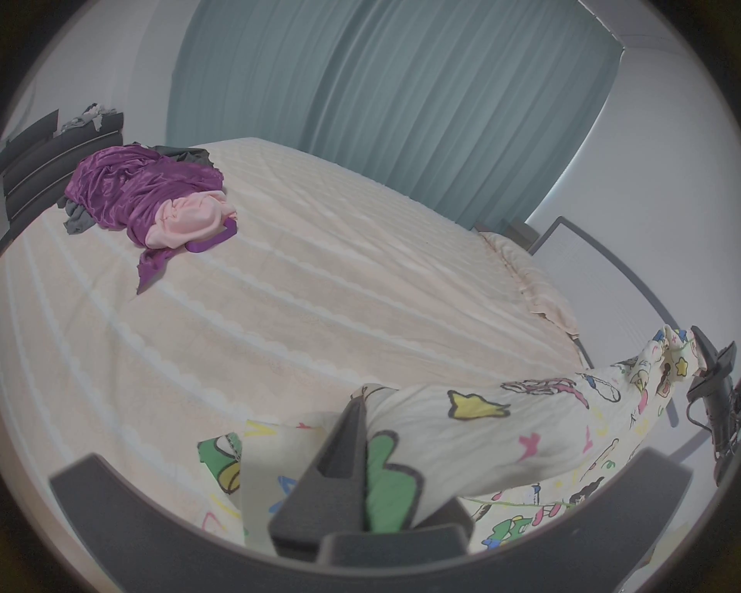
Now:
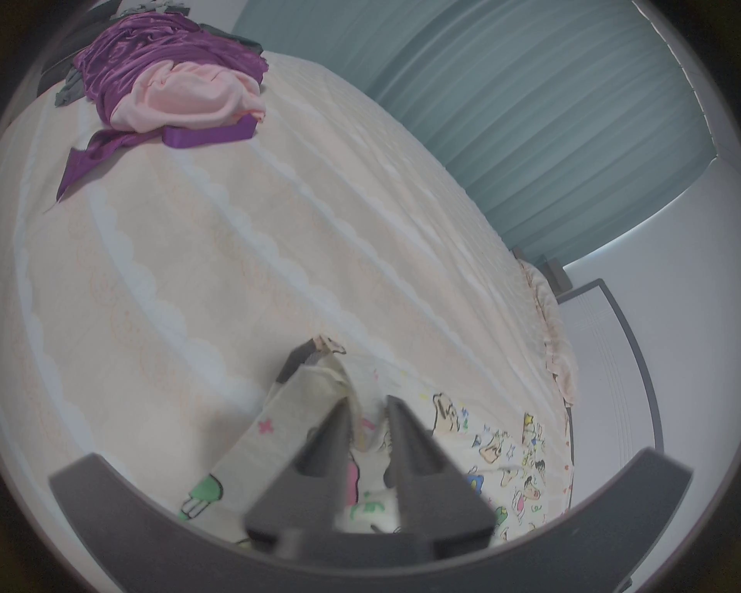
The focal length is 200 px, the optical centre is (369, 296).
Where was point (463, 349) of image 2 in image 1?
[407, 311]
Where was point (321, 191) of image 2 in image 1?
[287, 250]
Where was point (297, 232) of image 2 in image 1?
[281, 277]
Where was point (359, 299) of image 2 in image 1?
[322, 299]
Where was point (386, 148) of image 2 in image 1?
[324, 196]
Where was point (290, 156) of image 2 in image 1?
[262, 236]
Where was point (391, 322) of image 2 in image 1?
[345, 306]
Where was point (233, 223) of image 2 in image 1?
[249, 282]
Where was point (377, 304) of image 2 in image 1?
[334, 299]
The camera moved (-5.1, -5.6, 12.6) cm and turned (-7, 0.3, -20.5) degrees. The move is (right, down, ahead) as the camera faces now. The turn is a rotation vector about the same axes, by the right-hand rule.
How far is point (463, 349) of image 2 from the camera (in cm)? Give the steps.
In image 1: (407, 311)
Lens distortion: too large to triangulate
Depth by eye ≈ 21.7 cm
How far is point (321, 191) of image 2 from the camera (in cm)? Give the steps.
In image 1: (287, 250)
Lens distortion: too large to triangulate
Depth by eye ≈ 18.4 cm
